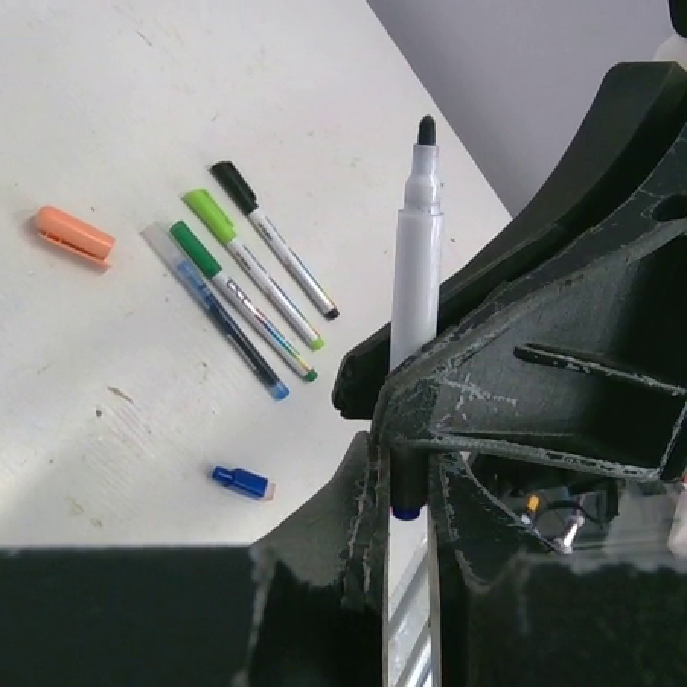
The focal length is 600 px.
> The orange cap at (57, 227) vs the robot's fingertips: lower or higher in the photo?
higher
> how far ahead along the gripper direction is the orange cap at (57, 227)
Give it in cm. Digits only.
18.7
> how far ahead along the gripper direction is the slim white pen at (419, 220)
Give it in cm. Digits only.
0.9
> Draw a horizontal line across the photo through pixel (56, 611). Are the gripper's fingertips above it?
yes
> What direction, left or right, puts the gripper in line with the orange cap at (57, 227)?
left
